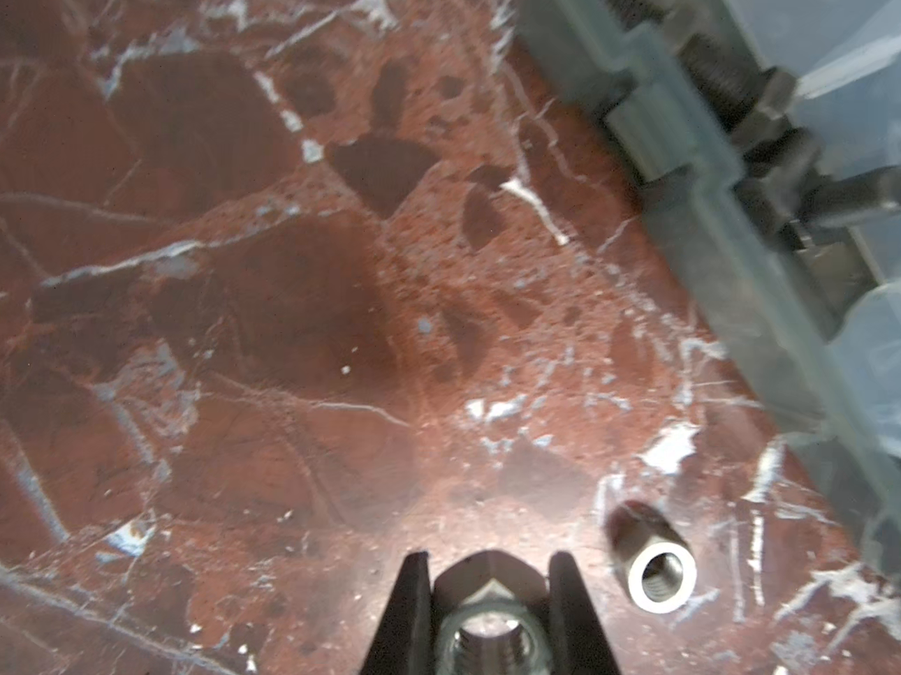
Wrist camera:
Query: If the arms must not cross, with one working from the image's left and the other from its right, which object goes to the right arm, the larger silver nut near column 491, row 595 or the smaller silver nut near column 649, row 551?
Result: the smaller silver nut
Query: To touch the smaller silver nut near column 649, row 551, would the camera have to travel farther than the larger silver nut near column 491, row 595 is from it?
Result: yes
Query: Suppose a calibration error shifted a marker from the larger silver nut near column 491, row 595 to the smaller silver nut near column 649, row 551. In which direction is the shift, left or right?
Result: right
